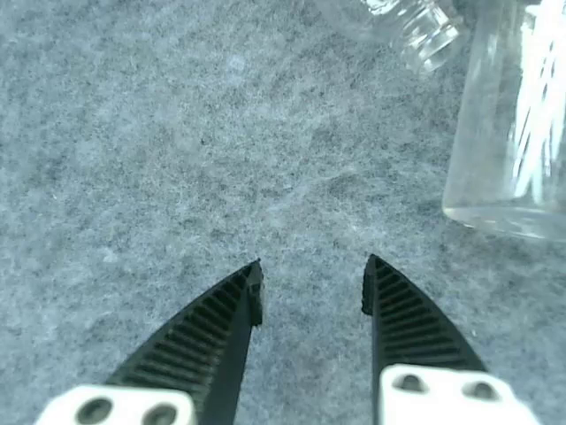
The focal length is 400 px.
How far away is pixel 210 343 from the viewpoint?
0.093 meters

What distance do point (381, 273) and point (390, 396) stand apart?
0.165ft

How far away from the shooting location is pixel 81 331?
148 mm

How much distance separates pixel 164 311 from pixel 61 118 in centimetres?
8.6

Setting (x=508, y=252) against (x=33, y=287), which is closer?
(x=508, y=252)

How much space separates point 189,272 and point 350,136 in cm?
7.4

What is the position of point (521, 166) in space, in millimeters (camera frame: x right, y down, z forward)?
(75, -15, 126)

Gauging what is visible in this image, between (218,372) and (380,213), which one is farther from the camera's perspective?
(380,213)

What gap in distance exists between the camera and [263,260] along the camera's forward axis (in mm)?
139

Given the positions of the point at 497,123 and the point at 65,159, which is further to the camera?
the point at 65,159

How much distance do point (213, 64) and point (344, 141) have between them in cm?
5.7

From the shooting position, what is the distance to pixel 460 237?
0.129 meters

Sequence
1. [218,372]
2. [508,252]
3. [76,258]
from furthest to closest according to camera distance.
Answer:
[76,258] → [508,252] → [218,372]

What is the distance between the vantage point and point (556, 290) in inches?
4.87

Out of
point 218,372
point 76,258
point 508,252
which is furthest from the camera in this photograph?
point 76,258

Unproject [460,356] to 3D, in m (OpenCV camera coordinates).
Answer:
(0.038, 0.030, 0.085)

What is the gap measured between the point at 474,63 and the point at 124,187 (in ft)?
0.430

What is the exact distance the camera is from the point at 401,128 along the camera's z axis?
136mm

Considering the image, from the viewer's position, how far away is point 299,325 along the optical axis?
0.445 ft

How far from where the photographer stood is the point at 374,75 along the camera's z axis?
0.139 m

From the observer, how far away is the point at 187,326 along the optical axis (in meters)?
0.098

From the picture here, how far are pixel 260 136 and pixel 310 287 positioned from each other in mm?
56

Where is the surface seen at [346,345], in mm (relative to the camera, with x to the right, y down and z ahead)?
(21, 44, 132)
